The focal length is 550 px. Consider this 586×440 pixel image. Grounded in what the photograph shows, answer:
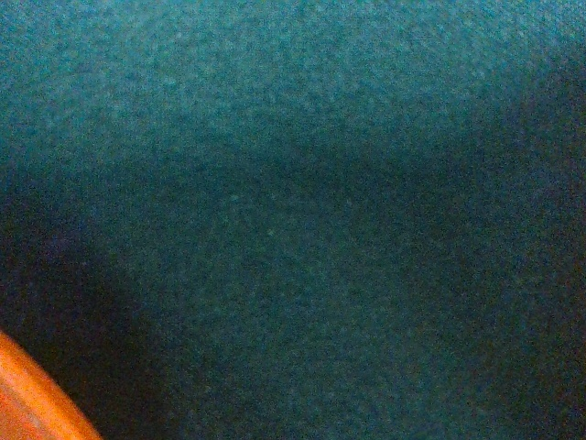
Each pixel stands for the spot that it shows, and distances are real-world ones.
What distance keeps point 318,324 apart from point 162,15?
0.051 metres

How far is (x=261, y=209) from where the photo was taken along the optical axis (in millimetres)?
82

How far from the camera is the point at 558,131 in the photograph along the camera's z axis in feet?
0.265

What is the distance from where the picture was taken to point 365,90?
0.267ft

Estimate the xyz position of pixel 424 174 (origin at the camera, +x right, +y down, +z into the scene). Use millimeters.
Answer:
(19, -7, 81)

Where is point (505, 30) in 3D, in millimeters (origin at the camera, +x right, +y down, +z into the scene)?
(30, -27, 81)

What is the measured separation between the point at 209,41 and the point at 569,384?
72mm

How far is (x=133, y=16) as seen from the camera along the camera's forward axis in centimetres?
8.2

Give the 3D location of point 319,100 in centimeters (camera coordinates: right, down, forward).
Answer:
(0.4, -1.8, 8.1)

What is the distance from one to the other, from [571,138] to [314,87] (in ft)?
0.124

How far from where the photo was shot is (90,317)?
0.270 ft

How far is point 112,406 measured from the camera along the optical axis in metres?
0.082

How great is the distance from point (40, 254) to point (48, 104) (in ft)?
0.072

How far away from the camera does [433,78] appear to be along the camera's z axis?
81 mm

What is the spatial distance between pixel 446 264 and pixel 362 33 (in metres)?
0.036

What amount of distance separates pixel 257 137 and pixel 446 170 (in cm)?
2.8

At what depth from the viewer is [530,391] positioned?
0.266 feet

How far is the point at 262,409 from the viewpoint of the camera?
0.082m
